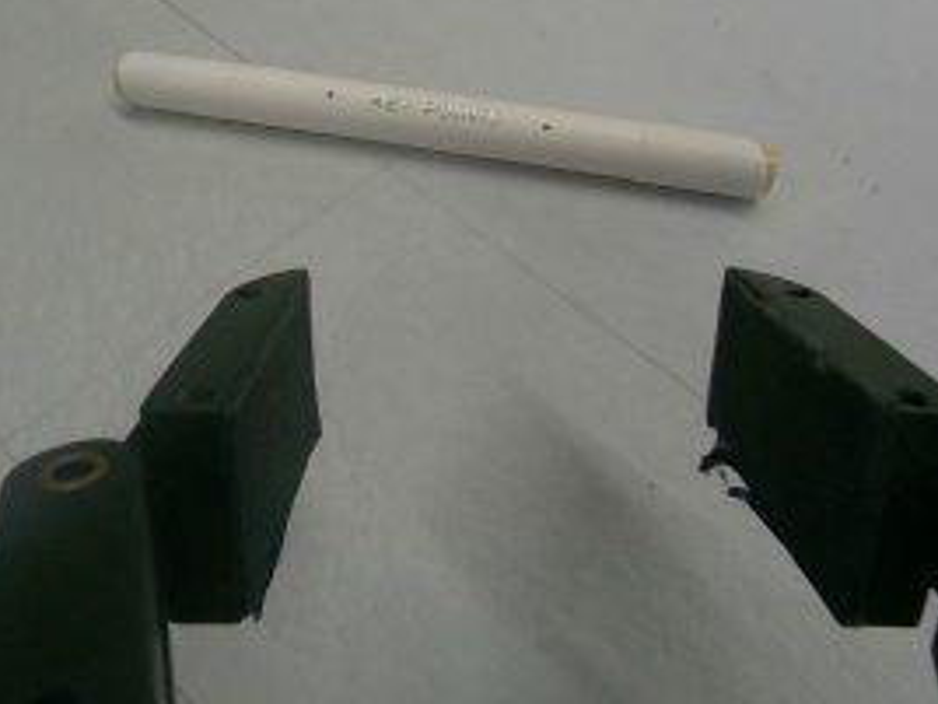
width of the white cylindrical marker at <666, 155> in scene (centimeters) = 1.2
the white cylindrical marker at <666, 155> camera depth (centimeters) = 15.8
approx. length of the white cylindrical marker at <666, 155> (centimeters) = 14.5
